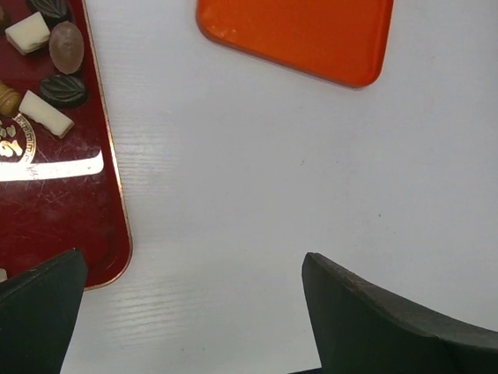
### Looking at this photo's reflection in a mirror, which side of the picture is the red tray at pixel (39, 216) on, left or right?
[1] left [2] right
2

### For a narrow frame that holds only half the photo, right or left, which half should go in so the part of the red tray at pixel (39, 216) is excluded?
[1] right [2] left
1

